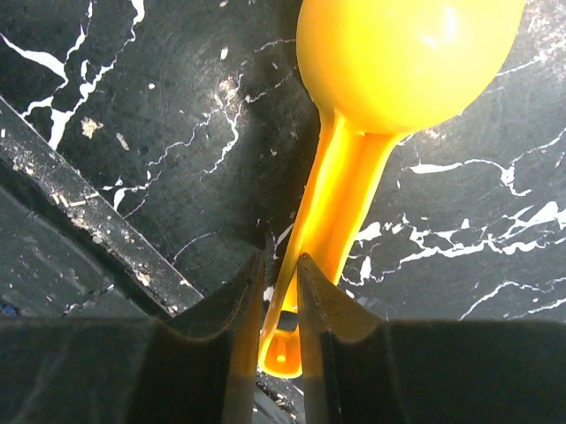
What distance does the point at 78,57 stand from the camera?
124mm

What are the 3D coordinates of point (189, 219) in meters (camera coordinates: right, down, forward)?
(-0.042, 0.002, 0.155)

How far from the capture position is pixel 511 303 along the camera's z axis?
17.1 centimetres

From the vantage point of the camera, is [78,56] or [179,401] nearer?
[179,401]

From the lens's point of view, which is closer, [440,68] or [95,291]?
[440,68]

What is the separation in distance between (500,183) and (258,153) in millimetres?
100

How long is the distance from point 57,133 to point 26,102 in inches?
0.59

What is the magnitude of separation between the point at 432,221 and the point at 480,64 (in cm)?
7.7

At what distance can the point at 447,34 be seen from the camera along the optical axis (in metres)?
0.082

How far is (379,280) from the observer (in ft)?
0.549

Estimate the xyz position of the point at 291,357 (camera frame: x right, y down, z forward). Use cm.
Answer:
(0.4, 6.9, 16.8)

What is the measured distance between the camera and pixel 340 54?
91mm

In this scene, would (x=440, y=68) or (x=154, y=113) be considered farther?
(x=154, y=113)

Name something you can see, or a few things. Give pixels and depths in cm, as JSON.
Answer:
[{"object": "bench", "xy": [133, 132], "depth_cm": 13.7}, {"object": "scoop", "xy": [389, 62], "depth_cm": 8.7}]

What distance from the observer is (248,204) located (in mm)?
150

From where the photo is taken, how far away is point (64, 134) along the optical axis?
138 millimetres

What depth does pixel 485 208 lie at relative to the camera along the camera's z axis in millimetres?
147

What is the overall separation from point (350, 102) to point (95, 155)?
4.19 inches
